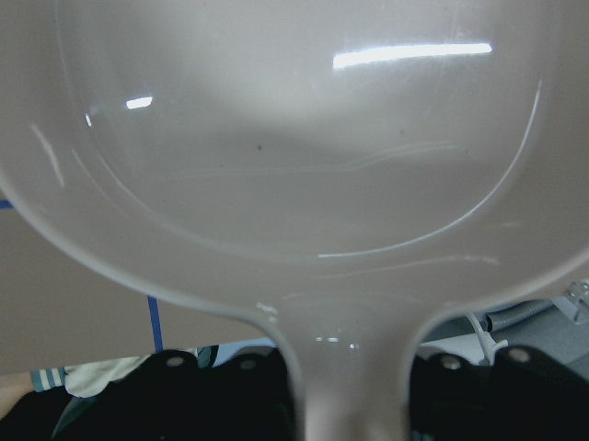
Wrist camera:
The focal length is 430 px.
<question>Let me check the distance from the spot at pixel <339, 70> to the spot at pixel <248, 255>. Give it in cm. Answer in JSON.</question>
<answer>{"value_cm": 9.4}</answer>
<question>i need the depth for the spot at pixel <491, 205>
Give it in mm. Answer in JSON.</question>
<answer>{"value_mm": 197}</answer>
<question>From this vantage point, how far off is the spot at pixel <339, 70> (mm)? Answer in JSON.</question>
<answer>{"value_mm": 197}</answer>
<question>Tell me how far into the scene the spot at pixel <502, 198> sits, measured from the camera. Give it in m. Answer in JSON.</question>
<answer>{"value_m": 0.196}</answer>
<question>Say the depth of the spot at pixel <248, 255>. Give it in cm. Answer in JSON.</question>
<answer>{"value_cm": 18.4}</answer>
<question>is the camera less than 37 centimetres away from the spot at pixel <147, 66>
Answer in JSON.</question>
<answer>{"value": true}</answer>
